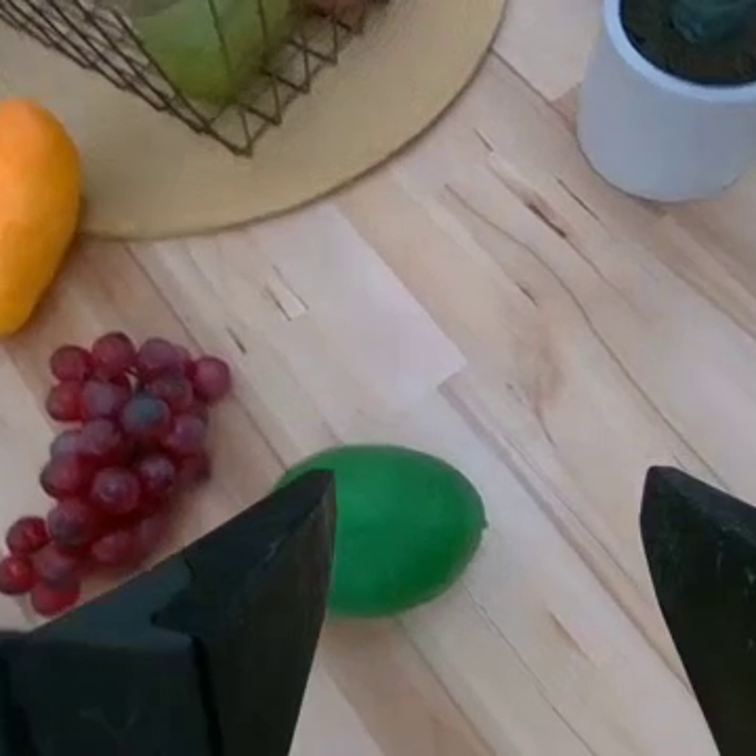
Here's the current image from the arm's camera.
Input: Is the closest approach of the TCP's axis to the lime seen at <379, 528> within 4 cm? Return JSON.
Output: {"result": false}
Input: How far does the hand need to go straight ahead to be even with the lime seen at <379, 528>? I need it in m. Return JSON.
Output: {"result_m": 0.110}
